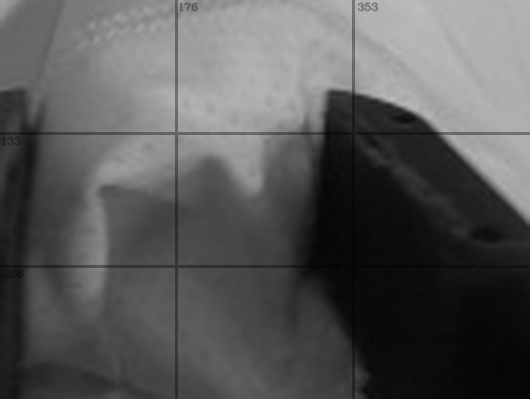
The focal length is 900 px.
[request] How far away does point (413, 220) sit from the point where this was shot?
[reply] 81 mm.
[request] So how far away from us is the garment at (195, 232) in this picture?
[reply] 83 mm.
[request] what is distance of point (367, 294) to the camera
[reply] 88 mm.
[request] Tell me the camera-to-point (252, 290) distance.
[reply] 88 mm.
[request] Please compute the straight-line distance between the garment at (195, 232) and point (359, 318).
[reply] 18 mm.
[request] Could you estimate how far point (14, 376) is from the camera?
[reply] 80 mm.
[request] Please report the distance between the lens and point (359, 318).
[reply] 89 mm.
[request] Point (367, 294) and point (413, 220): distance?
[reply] 10 mm.
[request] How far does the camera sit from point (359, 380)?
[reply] 94 mm.
